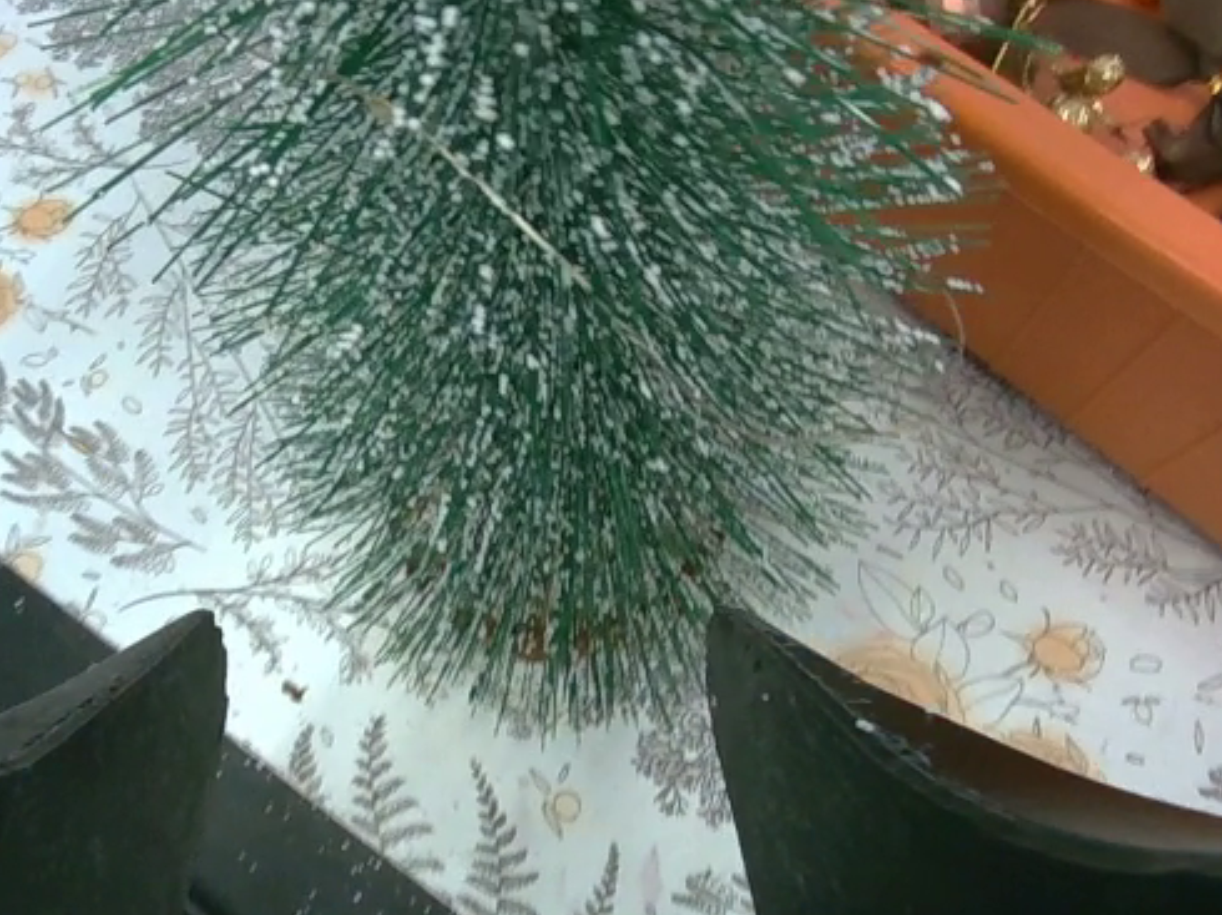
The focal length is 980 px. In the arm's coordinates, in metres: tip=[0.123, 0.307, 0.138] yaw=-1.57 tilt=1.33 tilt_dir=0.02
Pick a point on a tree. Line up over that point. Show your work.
Tree: at (547, 185)
Where the gripper would land: (503, 792)
Gap right in the picture ≈ 0.016 m
Gap up in the picture ≈ 0.058 m
Picture right, in the arm's axes = (cos(yaw), sin(yaw)) = (cos(-1.57), sin(-1.57)) = (0.001, -1.000)
Picture up, in the arm's axes = (-sin(yaw), cos(yaw)) = (1.000, 0.001)
Move = gap right × picture right + gap up × picture up = 0.016 × (0.001, -1.000) + 0.058 × (1.000, 0.001) = (0.058, -0.016) m
Target = tip + move = (0.123, 0.307) + (0.058, -0.016) = (0.181, 0.291) m
Distance to move = √(0.058² + (-0.016)²) = 0.060 m
Lined up before the move (within 0.02 m)? 0.060 ≥ 0.02, so no
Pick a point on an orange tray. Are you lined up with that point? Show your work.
Orange tray: at (1113, 310)
Where the gripper would land: (503, 792)
Gap right in the picture ≈ 0.154 m
Gap up in the picture ≈ 0.098 m
Picture right, in the arm's axes = (cos(yaw), sin(yaw)) = (cos(-1.57), sin(-1.57)) = (0.001, -1.000)
Picture up, in the arm's axes = (-sin(yaw), cos(yaw)) = (1.000, 0.001)
Move = gap right × picture right + gap up × picture up = 0.154 × (0.001, -1.000) + 0.098 × (1.000, 0.001) = (0.098, -0.154) m
Target = tip + move = (0.123, 0.307) + (0.098, -0.154) = (0.221, 0.153) m
Distance to move = √(0.098² + (-0.154)²) = 0.183 m
Lined up (within 0.02 m)? 0.183 ≥ 0.02, so no
